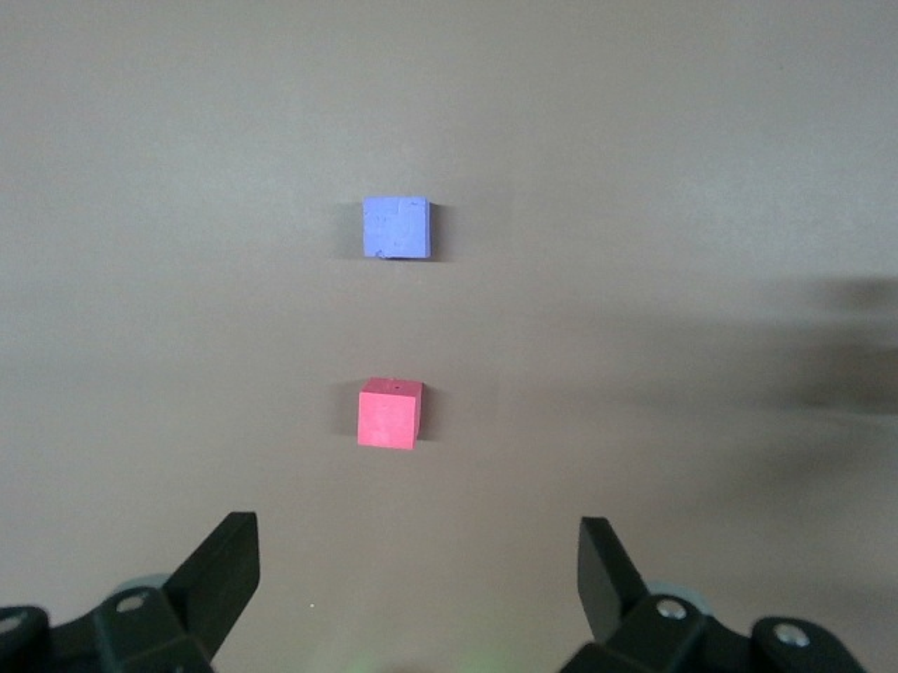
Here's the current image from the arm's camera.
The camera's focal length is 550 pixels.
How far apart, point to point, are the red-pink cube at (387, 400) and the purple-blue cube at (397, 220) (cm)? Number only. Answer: 18.5
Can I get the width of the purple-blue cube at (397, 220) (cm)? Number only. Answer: 6.4
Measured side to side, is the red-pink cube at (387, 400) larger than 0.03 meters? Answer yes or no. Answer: yes
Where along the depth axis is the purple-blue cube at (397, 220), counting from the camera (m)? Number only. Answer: 0.537
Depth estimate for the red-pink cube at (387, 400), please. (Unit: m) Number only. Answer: 0.571
